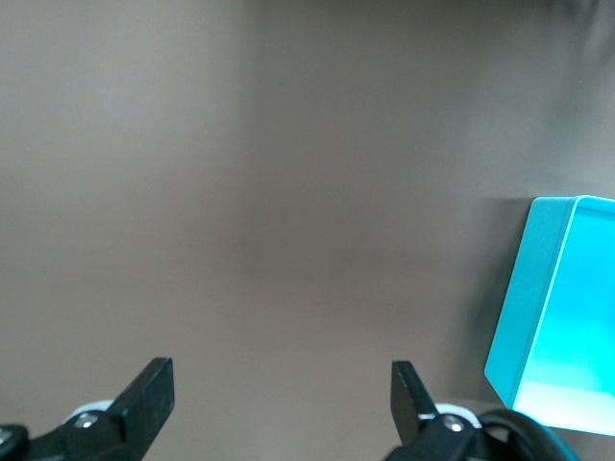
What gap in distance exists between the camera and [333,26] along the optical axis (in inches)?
19.97

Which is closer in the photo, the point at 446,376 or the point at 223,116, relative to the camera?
the point at 223,116

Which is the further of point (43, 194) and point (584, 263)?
point (584, 263)

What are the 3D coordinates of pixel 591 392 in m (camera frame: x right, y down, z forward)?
(0.471, 0.268, 0.616)

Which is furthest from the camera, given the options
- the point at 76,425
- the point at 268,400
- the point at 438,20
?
the point at 268,400

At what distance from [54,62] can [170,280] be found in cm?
34.1

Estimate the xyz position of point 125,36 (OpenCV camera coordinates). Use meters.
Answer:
(-0.251, -0.267, 0.501)

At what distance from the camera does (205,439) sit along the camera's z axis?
2.004 feet

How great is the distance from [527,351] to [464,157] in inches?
11.16

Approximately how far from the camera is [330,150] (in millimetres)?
536

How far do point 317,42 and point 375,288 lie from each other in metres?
0.366

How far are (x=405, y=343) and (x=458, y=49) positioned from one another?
17.49 inches

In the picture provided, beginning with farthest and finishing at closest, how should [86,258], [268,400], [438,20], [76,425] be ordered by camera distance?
[268,400]
[86,258]
[438,20]
[76,425]

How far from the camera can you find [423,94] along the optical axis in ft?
1.727

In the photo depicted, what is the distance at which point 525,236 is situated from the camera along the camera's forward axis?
0.557m

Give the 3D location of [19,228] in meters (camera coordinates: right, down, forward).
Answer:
(-0.427, -0.006, 0.541)

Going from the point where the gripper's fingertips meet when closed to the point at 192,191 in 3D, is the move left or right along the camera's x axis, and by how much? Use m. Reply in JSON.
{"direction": "left", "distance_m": 0.159}

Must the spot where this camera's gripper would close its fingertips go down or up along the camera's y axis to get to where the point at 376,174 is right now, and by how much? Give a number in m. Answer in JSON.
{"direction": "up", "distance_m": 0.144}

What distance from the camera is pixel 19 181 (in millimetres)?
529

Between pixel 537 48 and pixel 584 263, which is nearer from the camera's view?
pixel 537 48

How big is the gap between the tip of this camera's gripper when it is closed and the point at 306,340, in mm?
436

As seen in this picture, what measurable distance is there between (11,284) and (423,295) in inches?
24.74

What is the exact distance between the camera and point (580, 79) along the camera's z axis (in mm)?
530

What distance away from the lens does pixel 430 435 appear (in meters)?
0.099

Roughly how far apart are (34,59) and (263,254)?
0.412 metres

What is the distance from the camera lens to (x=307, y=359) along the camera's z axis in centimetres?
59.1

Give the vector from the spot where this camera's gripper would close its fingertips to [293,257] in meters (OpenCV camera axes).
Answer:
(-0.014, -0.021, 0.398)
